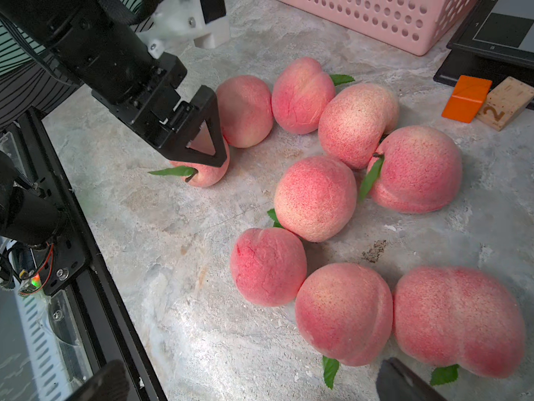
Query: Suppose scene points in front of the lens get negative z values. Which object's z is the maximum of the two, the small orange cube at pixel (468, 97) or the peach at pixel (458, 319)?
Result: the peach
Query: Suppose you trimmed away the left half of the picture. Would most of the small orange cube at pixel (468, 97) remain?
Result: yes
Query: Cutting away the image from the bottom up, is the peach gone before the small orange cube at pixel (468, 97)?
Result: yes
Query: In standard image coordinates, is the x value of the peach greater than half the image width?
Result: yes
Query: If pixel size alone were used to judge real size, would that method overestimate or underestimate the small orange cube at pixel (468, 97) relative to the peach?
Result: underestimate
